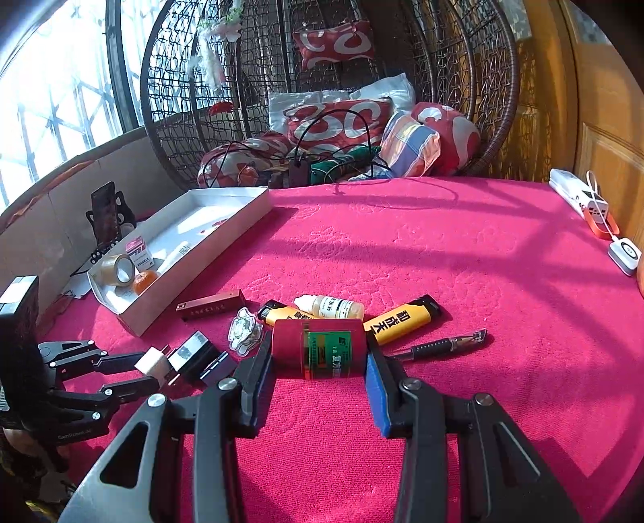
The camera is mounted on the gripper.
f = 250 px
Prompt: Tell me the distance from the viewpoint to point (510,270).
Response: 20.2 centimeters

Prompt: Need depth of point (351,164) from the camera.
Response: 60.8 centimeters

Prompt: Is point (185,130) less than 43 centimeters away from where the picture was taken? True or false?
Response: False

